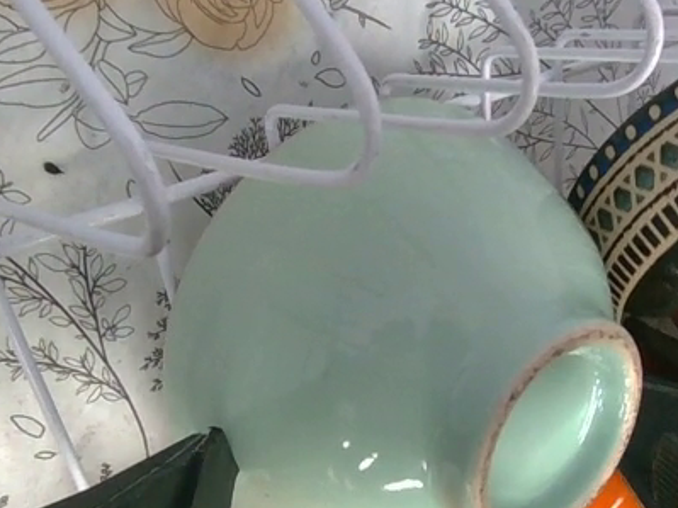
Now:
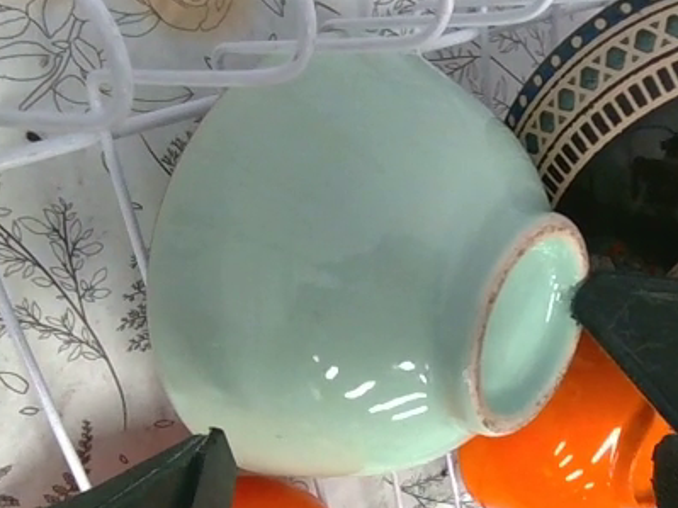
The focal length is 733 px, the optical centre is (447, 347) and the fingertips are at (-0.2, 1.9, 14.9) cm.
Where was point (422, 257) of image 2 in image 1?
[450, 343]
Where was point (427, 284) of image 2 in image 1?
[451, 370]
